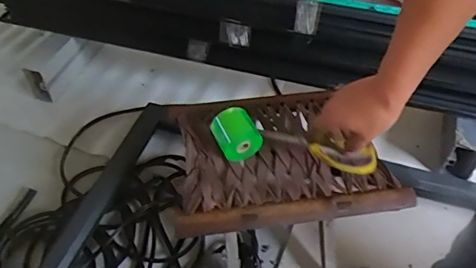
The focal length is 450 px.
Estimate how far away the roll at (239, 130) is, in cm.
65.2
